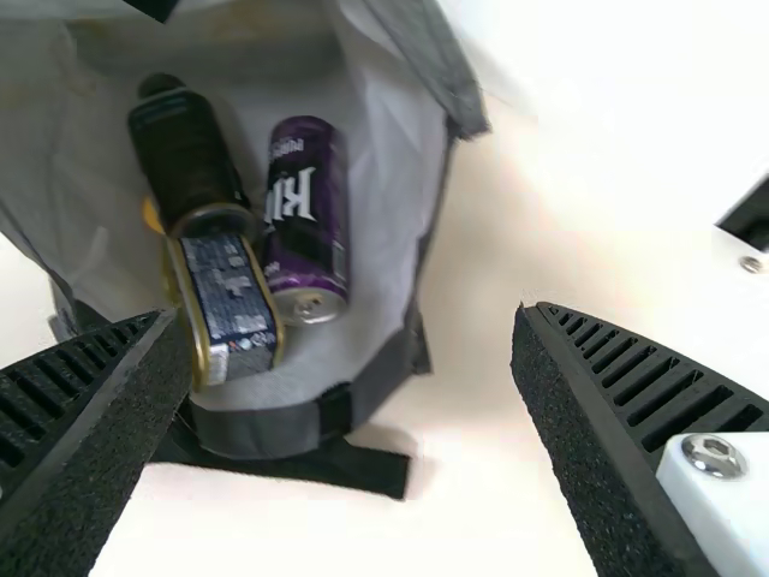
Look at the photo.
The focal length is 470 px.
The segment joining the bag at (242, 57) and the purple metal can at (305, 259) has a length of 0.267 m.
From where the picture was taken, the purple metal can at (305, 259) is about 0.290 m away.
By my estimate, the bag at (242, 57) is 0.443 m from the camera.
A gripper closing on the purple metal can at (305, 259) needs an opening of about 0.055 m.
